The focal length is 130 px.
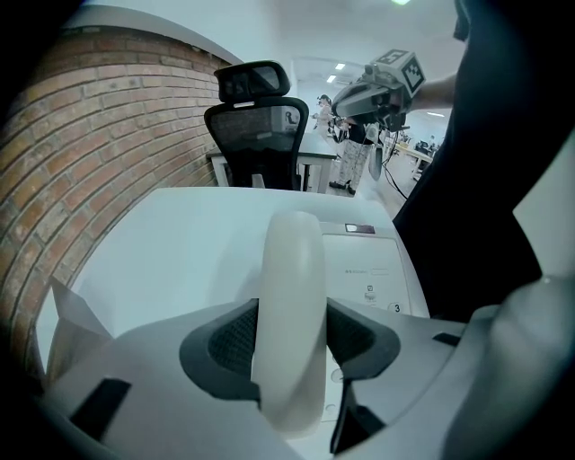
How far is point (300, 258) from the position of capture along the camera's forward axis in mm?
98

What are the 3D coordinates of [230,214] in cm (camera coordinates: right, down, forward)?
(-13.5, -4.0, 29.2)

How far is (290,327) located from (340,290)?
2.57 inches

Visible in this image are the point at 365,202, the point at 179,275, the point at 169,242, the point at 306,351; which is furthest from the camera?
the point at 365,202

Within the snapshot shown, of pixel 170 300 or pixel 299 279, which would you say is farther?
pixel 170 300

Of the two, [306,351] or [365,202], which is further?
[365,202]

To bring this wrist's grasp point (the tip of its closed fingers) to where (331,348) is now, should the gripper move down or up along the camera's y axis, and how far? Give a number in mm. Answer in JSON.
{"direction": "down", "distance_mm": 29}

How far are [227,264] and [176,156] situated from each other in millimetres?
709

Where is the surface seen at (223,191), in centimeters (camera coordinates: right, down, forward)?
(-19.4, -11.6, 36.2)

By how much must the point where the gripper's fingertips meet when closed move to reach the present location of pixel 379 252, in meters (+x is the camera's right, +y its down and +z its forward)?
(0.096, -0.029, 0.031)

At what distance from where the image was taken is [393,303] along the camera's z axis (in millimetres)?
111

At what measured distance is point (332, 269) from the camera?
0.130 m

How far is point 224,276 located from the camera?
0.189 m

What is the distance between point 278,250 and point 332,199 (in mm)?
284

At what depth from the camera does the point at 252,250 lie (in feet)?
0.739

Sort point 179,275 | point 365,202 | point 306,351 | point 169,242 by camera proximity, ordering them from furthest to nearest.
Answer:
point 365,202 > point 169,242 > point 179,275 > point 306,351

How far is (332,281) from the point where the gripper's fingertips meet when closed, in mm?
36

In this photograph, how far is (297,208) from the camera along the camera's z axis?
1.006 ft

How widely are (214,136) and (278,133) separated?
0.355 m

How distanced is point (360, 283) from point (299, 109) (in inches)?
26.24

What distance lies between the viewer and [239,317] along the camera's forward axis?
0.067 meters

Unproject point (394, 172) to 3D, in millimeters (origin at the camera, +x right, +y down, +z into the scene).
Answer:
(2233, -1281, 2341)

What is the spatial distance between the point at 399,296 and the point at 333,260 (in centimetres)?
8.4

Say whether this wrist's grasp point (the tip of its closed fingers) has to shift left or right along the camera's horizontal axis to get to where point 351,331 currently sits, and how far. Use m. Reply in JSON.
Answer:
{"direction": "right", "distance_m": 0.026}

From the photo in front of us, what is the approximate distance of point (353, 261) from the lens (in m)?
0.135

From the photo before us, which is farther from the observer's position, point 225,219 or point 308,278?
point 225,219

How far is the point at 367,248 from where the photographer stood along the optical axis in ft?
0.471
